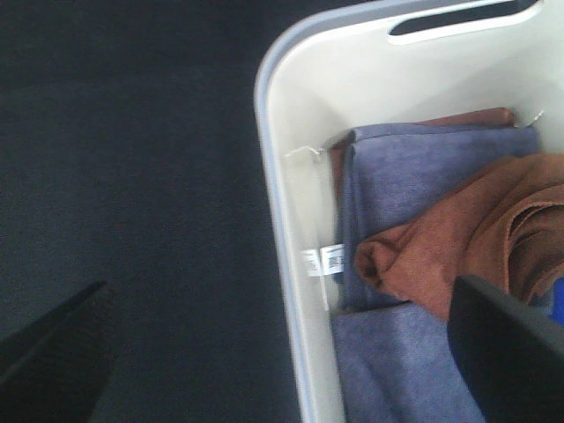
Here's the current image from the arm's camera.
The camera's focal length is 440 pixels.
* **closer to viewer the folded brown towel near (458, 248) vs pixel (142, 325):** The folded brown towel near (458, 248)
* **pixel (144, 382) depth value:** 43.3 centimeters
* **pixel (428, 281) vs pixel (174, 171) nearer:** Pixel (428, 281)
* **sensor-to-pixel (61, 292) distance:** 45.5 centimeters
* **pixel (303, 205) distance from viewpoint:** 40.8 centimeters
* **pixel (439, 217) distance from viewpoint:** 35.3 centimeters
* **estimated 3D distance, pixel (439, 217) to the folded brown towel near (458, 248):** 2.8 centimeters
